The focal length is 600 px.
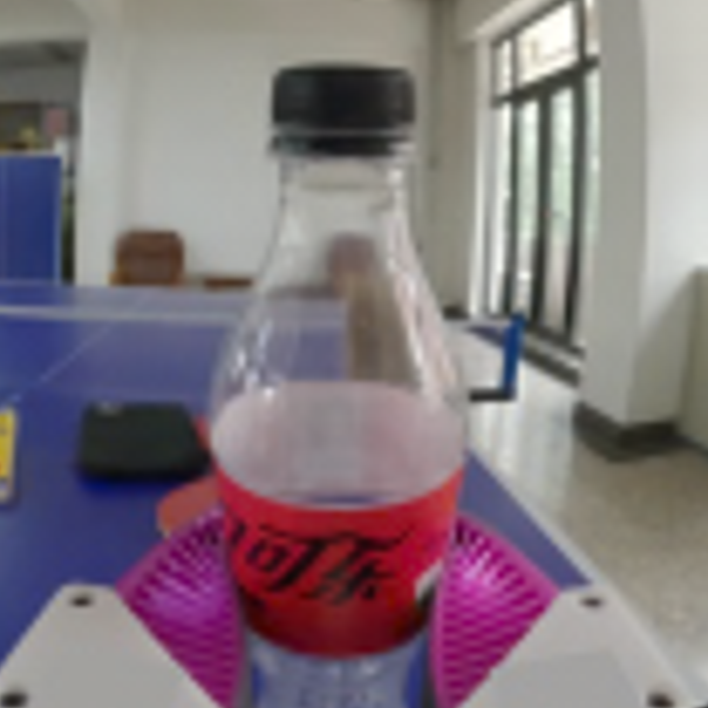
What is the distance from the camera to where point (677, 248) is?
2.681m

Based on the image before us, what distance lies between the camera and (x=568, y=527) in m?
2.093

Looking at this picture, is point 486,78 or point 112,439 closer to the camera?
point 112,439

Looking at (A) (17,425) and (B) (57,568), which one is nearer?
(B) (57,568)

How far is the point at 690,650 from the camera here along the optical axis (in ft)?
4.238

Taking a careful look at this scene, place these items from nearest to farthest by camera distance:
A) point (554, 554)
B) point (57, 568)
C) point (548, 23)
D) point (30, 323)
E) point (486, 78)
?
point (57, 568) → point (554, 554) → point (30, 323) → point (548, 23) → point (486, 78)

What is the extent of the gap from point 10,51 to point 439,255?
653.2cm

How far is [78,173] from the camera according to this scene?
5.405 m

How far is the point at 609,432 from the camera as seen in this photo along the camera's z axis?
9.567 feet

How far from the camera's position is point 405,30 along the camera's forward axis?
5961 millimetres

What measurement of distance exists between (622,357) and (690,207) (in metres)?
0.855

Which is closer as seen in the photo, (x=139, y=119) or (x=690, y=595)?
(x=690, y=595)

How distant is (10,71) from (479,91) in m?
6.795

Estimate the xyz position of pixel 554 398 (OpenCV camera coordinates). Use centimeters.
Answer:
(130.3, 31.3, 373.2)

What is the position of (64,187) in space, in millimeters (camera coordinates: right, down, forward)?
(-3088, -1700, 5635)

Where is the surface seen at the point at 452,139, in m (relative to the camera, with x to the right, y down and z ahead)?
(1.107, -2.333, 6.204)

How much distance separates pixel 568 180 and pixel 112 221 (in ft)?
14.189

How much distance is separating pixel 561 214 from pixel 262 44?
11.987 ft

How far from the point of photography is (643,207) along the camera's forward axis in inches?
103.02

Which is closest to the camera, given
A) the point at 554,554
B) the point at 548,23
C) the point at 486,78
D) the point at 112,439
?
the point at 554,554

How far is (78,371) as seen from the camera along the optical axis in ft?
3.673

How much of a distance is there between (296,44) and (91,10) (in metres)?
2.259

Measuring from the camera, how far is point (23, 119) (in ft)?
23.969
